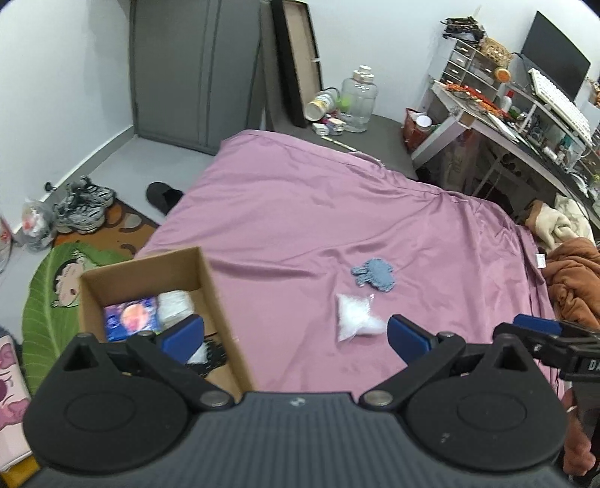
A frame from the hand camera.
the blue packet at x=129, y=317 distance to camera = 11.5 inches
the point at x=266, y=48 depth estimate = 23.0 inches
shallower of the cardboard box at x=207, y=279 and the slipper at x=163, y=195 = the cardboard box
